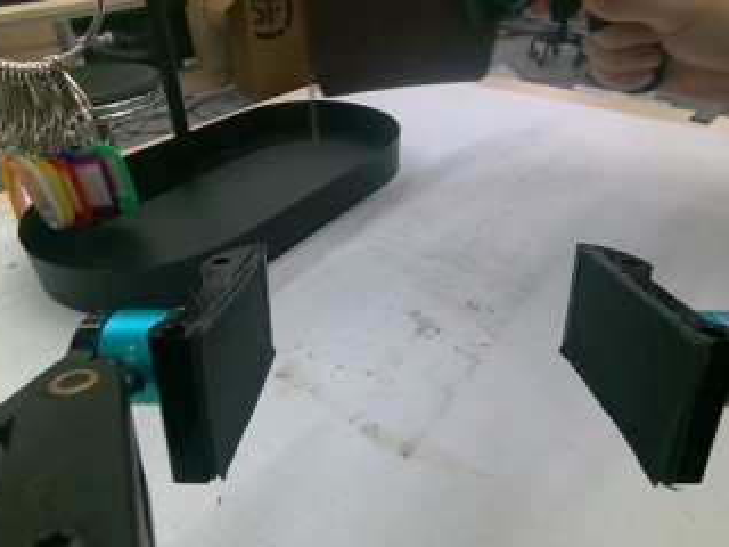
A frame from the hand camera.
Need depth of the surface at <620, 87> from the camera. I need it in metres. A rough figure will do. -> 0.31 m
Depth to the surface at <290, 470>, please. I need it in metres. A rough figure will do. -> 0.19 m
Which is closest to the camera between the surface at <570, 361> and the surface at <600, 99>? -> the surface at <570, 361>
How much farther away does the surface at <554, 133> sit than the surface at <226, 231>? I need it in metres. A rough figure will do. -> 0.13 m
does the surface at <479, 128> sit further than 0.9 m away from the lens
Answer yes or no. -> no
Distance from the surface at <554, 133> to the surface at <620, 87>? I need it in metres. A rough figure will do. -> 0.17 m
